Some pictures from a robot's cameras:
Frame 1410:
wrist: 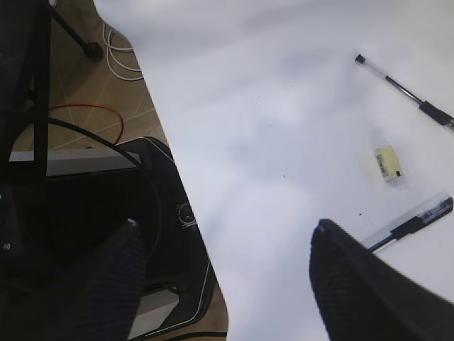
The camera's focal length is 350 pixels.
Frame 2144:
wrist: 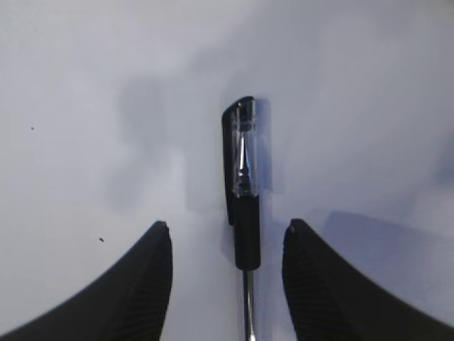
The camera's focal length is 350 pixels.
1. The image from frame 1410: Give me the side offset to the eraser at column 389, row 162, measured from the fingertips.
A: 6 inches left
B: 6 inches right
B
